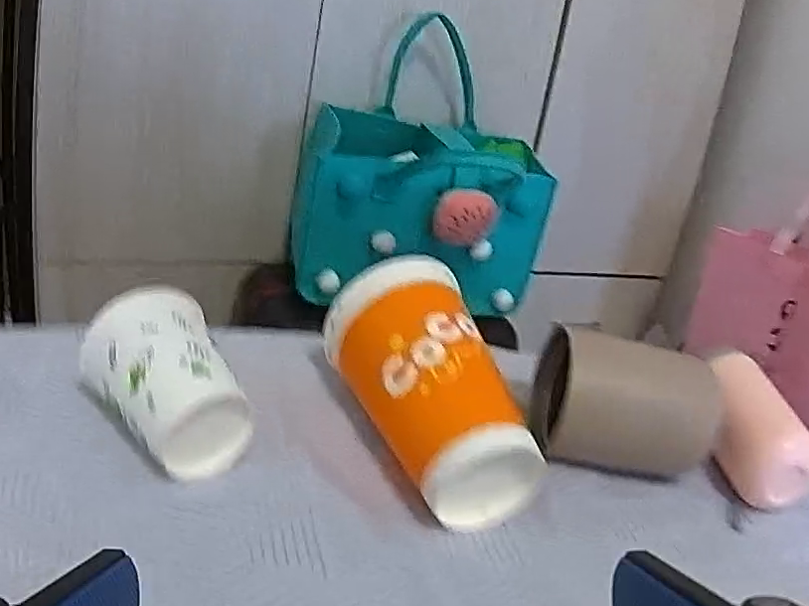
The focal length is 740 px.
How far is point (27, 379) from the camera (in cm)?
39.1
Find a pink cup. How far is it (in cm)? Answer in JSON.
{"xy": [762, 432], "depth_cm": 40.4}
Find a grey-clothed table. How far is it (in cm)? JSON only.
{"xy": [320, 556], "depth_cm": 32.6}
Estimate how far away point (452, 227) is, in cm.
81.7
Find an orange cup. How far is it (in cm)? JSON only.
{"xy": [434, 397], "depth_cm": 35.4}
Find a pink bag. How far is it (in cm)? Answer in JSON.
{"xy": [792, 328], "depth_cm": 90.4}
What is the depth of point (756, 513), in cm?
41.5
